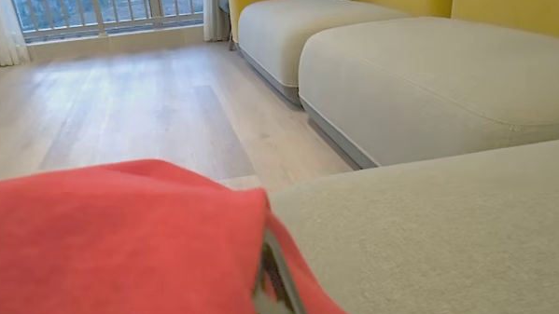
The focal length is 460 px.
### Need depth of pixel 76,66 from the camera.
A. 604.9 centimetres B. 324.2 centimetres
B.

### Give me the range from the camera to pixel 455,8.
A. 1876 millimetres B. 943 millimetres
A.

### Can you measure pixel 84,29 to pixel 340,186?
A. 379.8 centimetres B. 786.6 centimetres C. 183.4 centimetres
A.

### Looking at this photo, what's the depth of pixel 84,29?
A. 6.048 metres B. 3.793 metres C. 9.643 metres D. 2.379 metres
B.

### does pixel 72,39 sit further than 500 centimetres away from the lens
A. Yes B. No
B.

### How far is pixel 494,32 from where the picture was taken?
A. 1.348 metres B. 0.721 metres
A.

